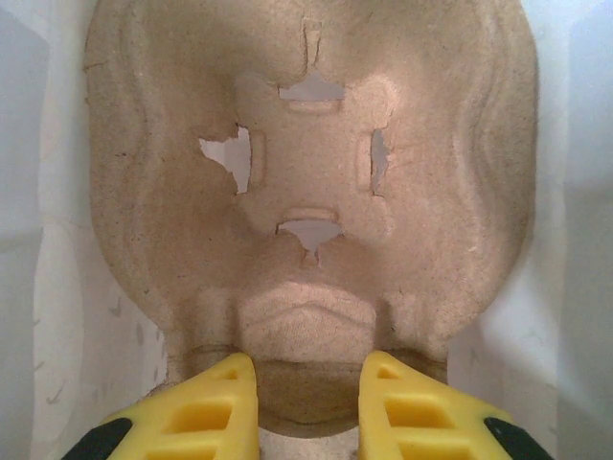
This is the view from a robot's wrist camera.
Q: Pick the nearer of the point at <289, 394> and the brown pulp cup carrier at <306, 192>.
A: the point at <289, 394>
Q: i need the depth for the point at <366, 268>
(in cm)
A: 10.3 centimetres
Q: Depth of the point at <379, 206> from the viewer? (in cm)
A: 11.6 centimetres
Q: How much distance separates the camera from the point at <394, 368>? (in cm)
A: 8.2 centimetres
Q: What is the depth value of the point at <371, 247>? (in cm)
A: 11.4 centimetres
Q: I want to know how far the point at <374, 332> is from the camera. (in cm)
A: 8.9 centimetres
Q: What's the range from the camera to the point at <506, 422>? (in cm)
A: 6.2 centimetres
